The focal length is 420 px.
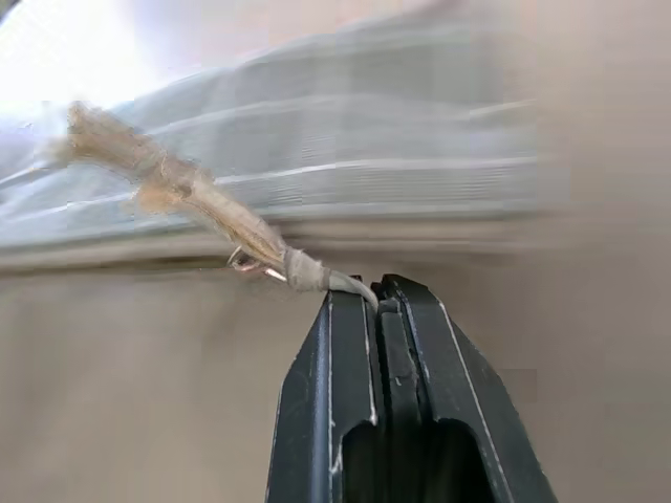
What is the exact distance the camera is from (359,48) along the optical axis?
0.15m

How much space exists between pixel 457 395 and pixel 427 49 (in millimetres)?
122

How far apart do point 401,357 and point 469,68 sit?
0.11 m

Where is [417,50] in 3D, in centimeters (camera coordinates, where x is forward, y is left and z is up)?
(14.2, -3.0, 6.9)

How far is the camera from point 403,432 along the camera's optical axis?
2.34 inches

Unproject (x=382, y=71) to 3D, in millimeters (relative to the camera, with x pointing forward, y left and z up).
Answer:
(142, -18, 62)

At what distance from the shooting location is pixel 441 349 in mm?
65

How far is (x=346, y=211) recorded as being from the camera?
104mm

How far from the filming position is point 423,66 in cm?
13.7

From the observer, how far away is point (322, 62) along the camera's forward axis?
0.15m

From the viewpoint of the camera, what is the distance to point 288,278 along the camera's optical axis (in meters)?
0.09

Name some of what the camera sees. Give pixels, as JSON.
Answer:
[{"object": "tan tassel cord", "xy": [188, 194]}]

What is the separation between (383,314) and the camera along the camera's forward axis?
2.89 inches
